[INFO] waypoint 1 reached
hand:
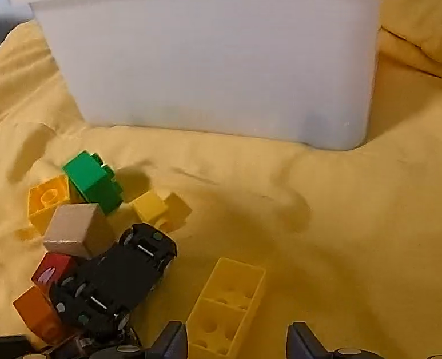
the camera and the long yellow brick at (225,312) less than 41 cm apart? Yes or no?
yes
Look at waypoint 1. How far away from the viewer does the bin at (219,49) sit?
25.8 cm
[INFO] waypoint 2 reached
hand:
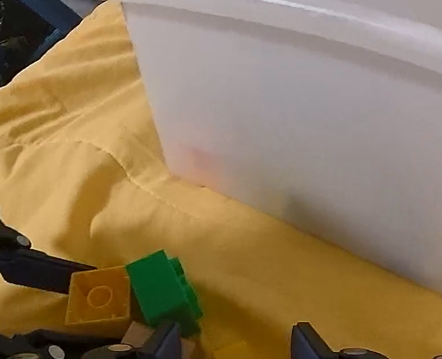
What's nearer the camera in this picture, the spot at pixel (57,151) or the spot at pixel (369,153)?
the spot at pixel (369,153)
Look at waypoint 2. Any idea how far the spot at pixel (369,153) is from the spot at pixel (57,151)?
21.6 cm
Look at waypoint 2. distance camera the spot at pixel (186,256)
22.0 cm
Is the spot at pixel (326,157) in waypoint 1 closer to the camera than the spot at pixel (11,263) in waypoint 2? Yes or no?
no
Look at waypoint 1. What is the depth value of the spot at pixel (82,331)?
18.1 cm
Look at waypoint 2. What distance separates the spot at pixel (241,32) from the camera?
16.4 cm
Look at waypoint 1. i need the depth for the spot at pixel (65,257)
22.0 cm
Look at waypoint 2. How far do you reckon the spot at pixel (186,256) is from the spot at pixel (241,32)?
11.7 cm
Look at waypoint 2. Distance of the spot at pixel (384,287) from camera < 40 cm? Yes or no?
yes
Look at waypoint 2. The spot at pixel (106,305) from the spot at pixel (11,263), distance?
4.9 cm
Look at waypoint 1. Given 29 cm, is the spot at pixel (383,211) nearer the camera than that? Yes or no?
yes
